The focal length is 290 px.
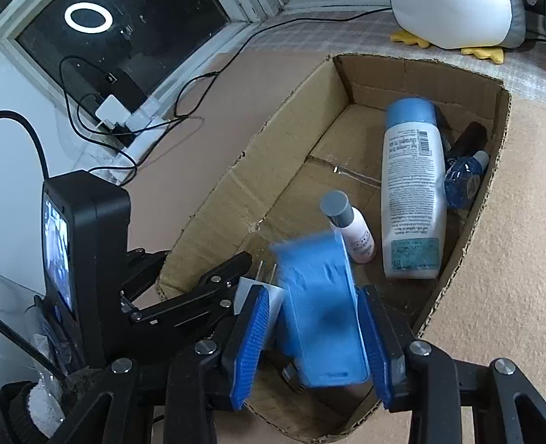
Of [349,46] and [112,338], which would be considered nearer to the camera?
[112,338]

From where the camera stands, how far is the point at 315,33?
0.40 metres

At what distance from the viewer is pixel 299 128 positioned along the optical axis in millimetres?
247

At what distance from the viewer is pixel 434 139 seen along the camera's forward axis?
7.01 inches

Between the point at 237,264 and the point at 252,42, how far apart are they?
46.2 centimetres

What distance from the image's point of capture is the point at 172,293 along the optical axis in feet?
0.69

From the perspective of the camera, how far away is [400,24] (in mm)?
284

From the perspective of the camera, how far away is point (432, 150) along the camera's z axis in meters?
0.17

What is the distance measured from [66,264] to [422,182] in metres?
0.20

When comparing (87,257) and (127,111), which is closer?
(87,257)

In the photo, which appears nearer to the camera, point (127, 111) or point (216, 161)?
point (216, 161)

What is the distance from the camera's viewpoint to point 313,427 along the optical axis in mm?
127

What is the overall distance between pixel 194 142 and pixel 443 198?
0.33m

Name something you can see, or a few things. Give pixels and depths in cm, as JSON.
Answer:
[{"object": "small blue bottle", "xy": [465, 174], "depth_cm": 15.6}, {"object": "light blue flat case", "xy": [325, 315], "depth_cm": 11.3}]

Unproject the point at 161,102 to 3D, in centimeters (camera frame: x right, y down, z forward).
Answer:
(-21.8, -22.3, 48.7)

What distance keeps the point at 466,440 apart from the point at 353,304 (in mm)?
136

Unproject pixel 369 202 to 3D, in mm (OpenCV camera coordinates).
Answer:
(75, -15, 216)

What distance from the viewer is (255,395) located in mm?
142
